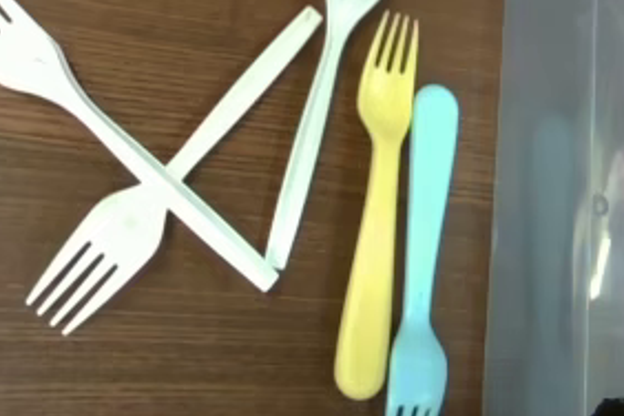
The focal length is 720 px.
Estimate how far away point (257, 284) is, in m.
0.275
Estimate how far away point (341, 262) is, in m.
0.294
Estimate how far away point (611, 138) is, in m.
0.252
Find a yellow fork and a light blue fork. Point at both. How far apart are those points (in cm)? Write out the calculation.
Yellow fork: at (390, 69), depth ≈ 31.2 cm
Light blue fork: at (419, 357), depth ≈ 28.7 cm
Gap in the image plane ≈ 11.9 cm
Depth gap = 31.2 - 28.7 = 2.5 cm
Straight-line distance = √(gap in the image plane² + depth gap²) = √(11.9² + 2.5²) = 12.2 cm
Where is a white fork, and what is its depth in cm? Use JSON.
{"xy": [16, 52], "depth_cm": 26.7}
